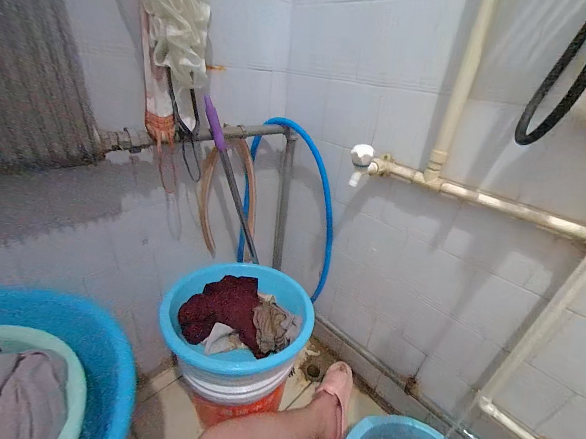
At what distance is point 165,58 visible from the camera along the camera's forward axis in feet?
1.469

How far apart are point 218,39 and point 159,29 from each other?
0.614ft

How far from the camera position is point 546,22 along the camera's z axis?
1.266ft

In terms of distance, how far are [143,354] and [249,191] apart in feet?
1.933

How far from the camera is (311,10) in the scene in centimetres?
63.7

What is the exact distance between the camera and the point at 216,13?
567mm

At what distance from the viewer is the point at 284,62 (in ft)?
2.317

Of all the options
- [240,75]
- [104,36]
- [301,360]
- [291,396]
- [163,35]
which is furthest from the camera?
[301,360]

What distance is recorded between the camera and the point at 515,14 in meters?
0.398

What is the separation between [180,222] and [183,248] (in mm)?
101

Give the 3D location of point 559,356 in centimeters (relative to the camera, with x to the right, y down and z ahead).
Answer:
(49.9, 25.8, 49.9)

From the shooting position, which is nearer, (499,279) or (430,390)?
(499,279)

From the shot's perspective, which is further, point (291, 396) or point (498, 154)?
point (291, 396)

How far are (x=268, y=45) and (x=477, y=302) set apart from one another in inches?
30.21

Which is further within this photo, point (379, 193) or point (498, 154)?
point (379, 193)

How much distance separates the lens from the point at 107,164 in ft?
1.648

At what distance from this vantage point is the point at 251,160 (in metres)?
0.753

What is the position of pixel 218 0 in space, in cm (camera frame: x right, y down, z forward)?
(-15.7, -45.8, 55.9)

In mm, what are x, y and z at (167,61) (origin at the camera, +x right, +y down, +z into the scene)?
(-212, -265, 449)

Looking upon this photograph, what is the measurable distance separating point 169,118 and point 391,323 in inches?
29.93

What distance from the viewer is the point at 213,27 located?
573 mm

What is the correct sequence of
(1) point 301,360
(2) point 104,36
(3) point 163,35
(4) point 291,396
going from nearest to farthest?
(3) point 163,35 < (2) point 104,36 < (4) point 291,396 < (1) point 301,360

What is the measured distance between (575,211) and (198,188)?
0.735 metres
